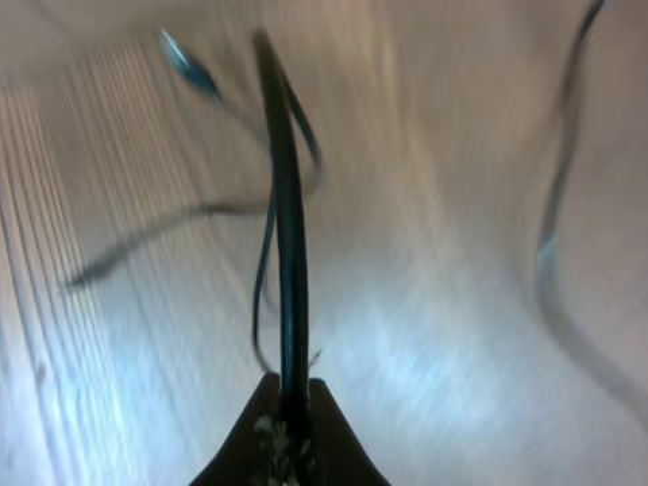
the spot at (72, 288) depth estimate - 0.346 metres
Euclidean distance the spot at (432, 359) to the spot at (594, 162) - 0.197 metres
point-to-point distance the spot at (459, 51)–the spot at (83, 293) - 0.356 metres
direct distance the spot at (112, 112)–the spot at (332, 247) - 0.208 metres
